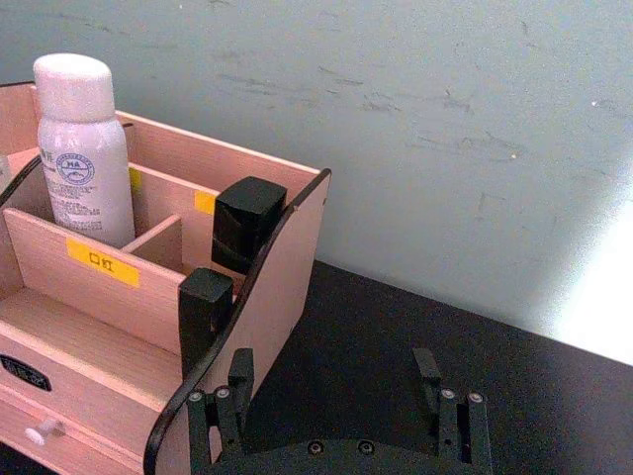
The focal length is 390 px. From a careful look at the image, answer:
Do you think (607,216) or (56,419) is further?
(607,216)

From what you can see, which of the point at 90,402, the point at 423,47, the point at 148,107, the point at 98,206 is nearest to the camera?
the point at 90,402

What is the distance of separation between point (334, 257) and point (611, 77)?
0.278 metres

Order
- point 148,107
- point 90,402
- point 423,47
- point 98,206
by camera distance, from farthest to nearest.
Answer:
point 148,107 → point 423,47 → point 98,206 → point 90,402

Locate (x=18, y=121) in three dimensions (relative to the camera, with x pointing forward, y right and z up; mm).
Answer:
(328, -252, 99)

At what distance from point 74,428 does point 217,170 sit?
187 millimetres

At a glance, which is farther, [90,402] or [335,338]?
[335,338]

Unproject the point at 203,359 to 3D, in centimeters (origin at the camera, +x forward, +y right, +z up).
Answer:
(17.2, -4.9, -5.4)

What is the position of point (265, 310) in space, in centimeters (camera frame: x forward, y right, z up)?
(22.8, -2.8, -4.2)

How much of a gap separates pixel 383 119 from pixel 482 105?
3.15 inches

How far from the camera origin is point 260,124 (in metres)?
0.378

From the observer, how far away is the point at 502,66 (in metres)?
0.293

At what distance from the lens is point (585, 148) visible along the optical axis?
0.302 m

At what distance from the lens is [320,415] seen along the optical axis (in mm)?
267

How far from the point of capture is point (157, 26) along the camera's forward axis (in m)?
0.363

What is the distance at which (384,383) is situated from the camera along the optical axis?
298 millimetres

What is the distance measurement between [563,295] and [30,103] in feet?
1.675

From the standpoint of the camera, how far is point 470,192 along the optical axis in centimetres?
34.7

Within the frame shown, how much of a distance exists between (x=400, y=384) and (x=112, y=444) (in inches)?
7.85

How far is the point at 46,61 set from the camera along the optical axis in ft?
0.636

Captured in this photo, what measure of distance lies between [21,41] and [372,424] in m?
0.520

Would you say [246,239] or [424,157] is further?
[424,157]

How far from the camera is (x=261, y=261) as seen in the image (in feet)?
0.642
